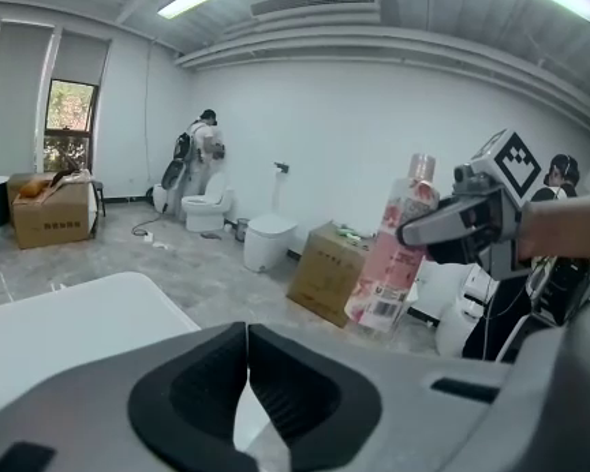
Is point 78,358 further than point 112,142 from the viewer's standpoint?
No

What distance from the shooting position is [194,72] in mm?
2950

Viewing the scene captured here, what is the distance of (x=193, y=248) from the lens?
86.37 inches

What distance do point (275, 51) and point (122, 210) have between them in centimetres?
333.2

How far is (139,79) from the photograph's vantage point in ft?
7.369

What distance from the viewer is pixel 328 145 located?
2.374 m

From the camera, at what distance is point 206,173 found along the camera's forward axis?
292.4cm

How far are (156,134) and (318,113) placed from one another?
285.4 centimetres

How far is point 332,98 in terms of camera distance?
2.222 metres

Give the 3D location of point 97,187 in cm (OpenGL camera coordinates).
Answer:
(-261.4, 63.6, -193.2)

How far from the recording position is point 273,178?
2746 millimetres

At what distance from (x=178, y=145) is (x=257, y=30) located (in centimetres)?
191.4

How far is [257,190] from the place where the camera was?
9.475ft

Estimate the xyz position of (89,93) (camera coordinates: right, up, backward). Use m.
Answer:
(-3.028, 2.220, -1.728)

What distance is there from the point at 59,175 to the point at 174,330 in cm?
243.4

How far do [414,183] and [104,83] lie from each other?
4.064 meters

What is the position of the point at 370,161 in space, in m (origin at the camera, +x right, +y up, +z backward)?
(0.865, 0.810, -2.229)

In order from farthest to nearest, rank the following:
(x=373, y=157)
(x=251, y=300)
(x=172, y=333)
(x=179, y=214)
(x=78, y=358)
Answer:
(x=179, y=214) > (x=373, y=157) > (x=251, y=300) > (x=172, y=333) > (x=78, y=358)

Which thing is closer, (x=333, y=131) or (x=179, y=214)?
(x=333, y=131)

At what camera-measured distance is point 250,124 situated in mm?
2724

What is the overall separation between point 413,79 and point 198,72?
3544 millimetres

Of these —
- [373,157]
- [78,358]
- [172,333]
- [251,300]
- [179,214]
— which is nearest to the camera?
[78,358]
